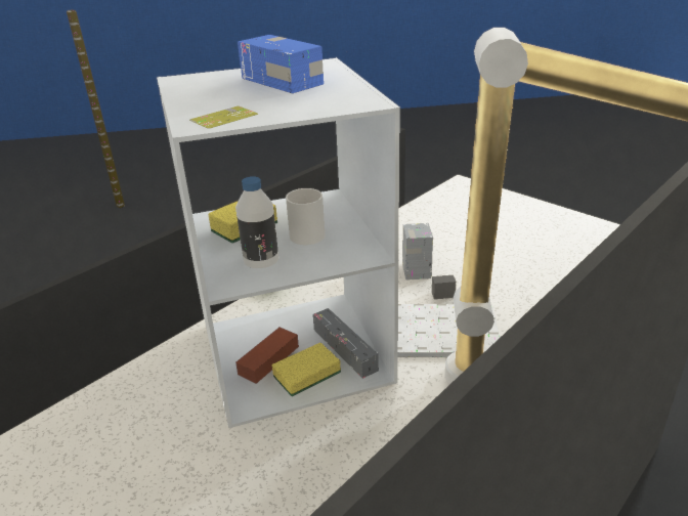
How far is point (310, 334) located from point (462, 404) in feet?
2.55

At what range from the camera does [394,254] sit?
1.07 m

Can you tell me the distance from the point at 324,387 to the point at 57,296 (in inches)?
25.28

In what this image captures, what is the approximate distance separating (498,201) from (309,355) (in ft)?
1.62

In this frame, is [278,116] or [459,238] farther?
[459,238]

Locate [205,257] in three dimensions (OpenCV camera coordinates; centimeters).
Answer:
(-24.5, -0.1, 111.7)

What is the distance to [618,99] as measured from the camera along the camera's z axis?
905 millimetres

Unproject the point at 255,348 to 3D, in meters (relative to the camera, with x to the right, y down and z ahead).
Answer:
(-0.178, 0.183, 1.271)

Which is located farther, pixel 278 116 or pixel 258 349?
pixel 258 349

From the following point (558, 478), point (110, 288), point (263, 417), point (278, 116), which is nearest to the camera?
point (278, 116)

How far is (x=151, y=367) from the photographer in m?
1.30

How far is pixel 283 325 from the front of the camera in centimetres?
138.9

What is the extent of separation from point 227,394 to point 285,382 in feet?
0.37

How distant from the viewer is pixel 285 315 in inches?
55.82

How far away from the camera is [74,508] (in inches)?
40.05

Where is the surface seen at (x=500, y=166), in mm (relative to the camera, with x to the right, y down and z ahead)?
(245, -144, 970)

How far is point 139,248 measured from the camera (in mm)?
1517

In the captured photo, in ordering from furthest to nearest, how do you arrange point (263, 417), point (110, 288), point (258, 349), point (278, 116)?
point (110, 288) > point (258, 349) > point (263, 417) > point (278, 116)

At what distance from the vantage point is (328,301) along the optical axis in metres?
1.46

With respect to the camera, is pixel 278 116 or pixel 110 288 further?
pixel 110 288

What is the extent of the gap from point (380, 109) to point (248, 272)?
1.169ft

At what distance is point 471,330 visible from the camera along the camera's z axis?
112.3 cm

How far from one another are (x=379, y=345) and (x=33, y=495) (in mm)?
657
